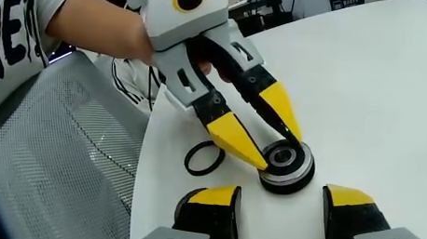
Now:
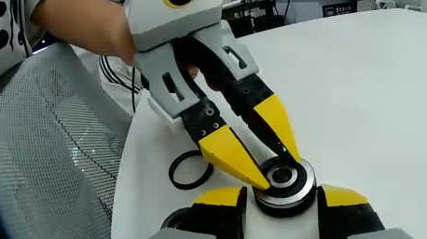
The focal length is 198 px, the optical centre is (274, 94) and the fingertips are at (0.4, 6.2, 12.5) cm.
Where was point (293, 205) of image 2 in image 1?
[292, 181]
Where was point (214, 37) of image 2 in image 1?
[223, 35]
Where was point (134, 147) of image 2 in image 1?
[153, 139]
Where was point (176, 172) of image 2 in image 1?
[191, 161]
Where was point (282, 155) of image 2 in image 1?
[285, 135]
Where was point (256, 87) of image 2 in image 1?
[261, 76]
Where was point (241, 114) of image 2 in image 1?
[250, 101]
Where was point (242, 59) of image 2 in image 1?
[249, 53]
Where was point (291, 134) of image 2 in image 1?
[293, 116]
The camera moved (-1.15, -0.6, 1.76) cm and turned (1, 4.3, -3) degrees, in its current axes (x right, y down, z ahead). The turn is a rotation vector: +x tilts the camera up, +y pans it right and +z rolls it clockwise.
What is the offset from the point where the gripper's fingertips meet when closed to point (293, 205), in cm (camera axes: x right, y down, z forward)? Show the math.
Match in image 1: (292, 181)
Lens distortion: large, but it mostly cancels out here
Without the rotation = (292, 181) rotated by (-1, -4.3, 3) degrees = (272, 185)
Disparity in x = 272 - 293 = -21 px
Pixels from centre = 272 - 274 = -2 px
Depth = (focal length * move right - pixels from centre * move ahead) / disparity = (198 * (-1.15) - (-2) * 1.76) / (-21) = (-227.7 - (-3.52)) / (-21) = -224.18 / (-21) = 10.7 cm
Right of the camera ~ 1.1 cm
Down from the camera ~ 6.8 cm
Offset = (right, down, depth) - fingertips = (1.1, 6.8, 10.7) - (0.4, 6.2, 12.5) = (0.7, 0.6, -1.8) cm
If I closed now, would that point be between the fingertips? yes
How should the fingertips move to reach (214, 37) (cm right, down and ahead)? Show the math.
Match in image 1: (223, 35)
Lens distortion: small
Without the rotation = (223, 35) rotated by (-1, -4.3, 3) degrees = (210, 34)
Disparity in x = 210 - 214 = -4 px, too small to triangulate
Estimated depth ~ 14.4 cm
Right of the camera ~ -4.7 cm
Down from the camera ~ -4.4 cm
Offset = (right, down, depth) - fingertips = (-4.7, -4.4, 14.4) - (0.4, 6.2, 12.5) = (-5.1, -10.6, 1.9) cm
If I closed now, would that point be between the fingertips? no
